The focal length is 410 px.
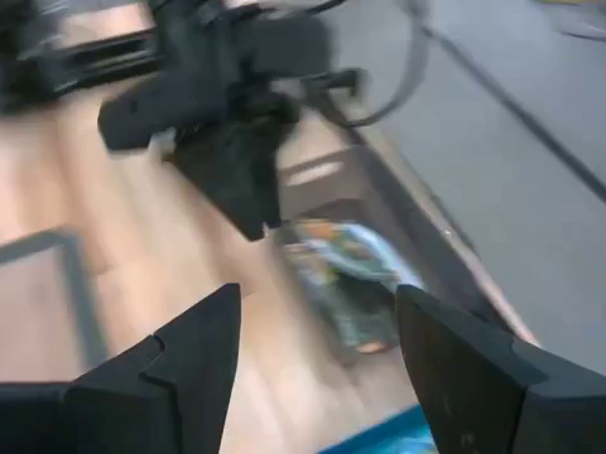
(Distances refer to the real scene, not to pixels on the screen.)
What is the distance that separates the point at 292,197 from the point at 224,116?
24.1 centimetres

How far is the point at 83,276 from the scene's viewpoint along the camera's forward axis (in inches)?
16.19

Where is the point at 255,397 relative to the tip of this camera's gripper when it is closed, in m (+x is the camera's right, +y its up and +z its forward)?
(-0.048, -0.137, 0.261)

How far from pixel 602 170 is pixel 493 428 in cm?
213.4

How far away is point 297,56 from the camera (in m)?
0.26

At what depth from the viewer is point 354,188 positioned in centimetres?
48.3

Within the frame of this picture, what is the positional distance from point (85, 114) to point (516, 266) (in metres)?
1.43

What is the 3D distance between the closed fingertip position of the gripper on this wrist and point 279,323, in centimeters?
31.3

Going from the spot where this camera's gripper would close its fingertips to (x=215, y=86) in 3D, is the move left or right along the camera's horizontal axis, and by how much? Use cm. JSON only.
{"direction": "left", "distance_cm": 4.8}

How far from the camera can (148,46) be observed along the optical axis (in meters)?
0.59

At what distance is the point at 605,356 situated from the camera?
4.353 ft

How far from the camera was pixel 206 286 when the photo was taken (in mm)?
422

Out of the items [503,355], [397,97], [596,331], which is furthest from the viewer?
[397,97]

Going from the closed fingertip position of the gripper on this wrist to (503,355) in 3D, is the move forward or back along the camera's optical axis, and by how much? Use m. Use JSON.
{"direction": "back", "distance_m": 0.040}

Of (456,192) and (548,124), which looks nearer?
(456,192)

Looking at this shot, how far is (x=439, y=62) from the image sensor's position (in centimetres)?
209.1

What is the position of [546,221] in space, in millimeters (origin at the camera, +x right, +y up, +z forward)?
(922, 21, 1605)

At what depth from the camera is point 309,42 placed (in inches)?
10.04

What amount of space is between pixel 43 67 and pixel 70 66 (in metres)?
0.04

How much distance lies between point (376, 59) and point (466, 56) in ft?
1.60

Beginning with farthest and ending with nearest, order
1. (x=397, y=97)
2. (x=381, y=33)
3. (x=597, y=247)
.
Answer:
1. (x=381, y=33)
2. (x=397, y=97)
3. (x=597, y=247)

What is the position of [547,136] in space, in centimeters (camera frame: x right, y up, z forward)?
(107.8, 39.9, 187.0)

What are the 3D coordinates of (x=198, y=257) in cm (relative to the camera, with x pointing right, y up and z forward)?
(-11.3, -3.3, 43.8)

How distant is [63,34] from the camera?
59.3 cm

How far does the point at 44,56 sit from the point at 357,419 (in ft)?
1.86

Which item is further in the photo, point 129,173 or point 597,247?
point 597,247

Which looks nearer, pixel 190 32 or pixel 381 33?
pixel 190 32
